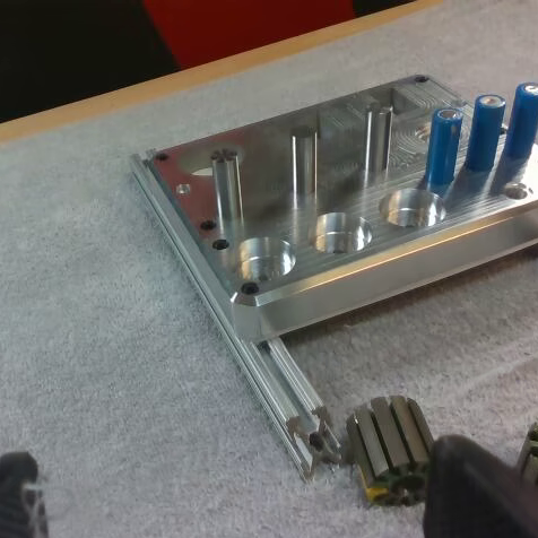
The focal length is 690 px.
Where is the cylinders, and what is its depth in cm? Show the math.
Pixel: (484, 129)
Endpoints: (479, 172), (492, 95)
Apparent size = √((492 - 479)² + (172 - 95)²) = 78 px
Physical size ≈ 4.9 cm
Depth = focal length · physical size / apparent size = 690 · 4.9 / 78 = 43.3 cm
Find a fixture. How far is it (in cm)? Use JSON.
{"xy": [337, 243], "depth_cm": 42.6}
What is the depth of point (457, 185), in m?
0.448
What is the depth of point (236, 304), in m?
0.394
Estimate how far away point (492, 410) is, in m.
0.385
